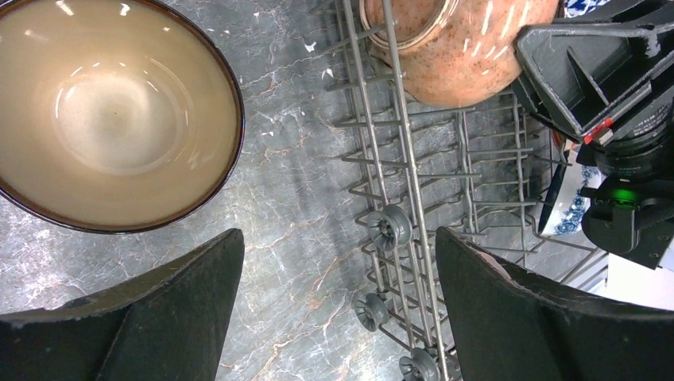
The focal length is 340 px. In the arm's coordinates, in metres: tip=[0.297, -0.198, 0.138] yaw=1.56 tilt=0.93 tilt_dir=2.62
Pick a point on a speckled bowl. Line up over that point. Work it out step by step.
Speckled bowl: at (453, 55)
Where the gripper would land: (243, 201)
Error right in the image ≈ 0.087 m
Error up in the image ≈ 0.091 m
Image right, in the arm's axes = (cos(yaw), sin(yaw)) = (cos(1.56), sin(1.56)) = (0.011, 1.000)
Image up, in the arm's axes = (-sin(yaw), cos(yaw)) = (-1.000, 0.011)
Move = error right * image right + error up * image up = 0.087 * (0.011, 1.000) + 0.091 * (-1.000, 0.011) = (-0.090, 0.088) m
New position = tip + move = (0.297, -0.198) + (-0.090, 0.088) = (0.207, -0.110) m
Distance to move = sqrt((-0.090)^2 + 0.088^2) = 0.126 m
Lined up before moving (within 0.02 m)? 0.126 >= 0.02, so no
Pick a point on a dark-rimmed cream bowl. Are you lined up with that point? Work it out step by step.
Dark-rimmed cream bowl: at (111, 119)
Where the gripper would land: (243, 201)
Error right in the image ≈ -0.080 m
Error up in the image ≈ 0.056 m
Image right, in the arm's axes = (cos(yaw), sin(yaw)) = (cos(1.56), sin(1.56)) = (0.011, 1.000)
Image up, in the arm's axes = (-sin(yaw), cos(yaw)) = (-1.000, 0.011)
Move = error right * image right + error up * image up = -0.080 * (0.011, 1.000) + 0.056 * (-1.000, 0.011) = (-0.057, -0.079) m
New position = tip + move = (0.297, -0.198) + (-0.057, -0.079) = (0.240, -0.277) m
Distance to move = sqrt((-0.057)^2 + (-0.079)^2) = 0.097 m
Lined up (within 0.02 m)? 0.097 >= 0.02, so no
